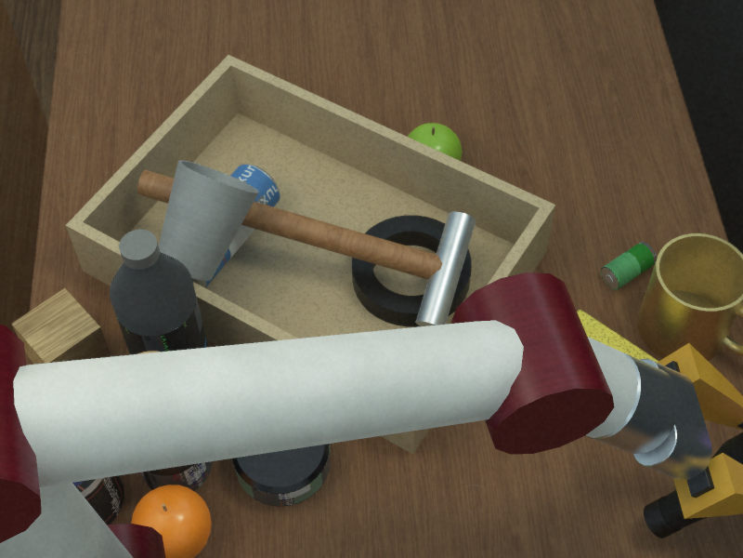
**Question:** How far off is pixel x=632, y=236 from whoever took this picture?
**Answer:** 117.2 cm.

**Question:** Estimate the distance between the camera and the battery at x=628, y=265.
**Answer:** 112.2 cm.

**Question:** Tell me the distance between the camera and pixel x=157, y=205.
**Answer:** 119.8 cm.

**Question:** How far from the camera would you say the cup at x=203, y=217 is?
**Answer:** 102.7 cm.

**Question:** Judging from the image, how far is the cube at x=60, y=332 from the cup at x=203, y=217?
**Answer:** 16.8 cm.

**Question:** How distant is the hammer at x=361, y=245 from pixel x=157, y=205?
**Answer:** 24.4 cm.

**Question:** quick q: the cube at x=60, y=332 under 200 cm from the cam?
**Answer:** Yes.

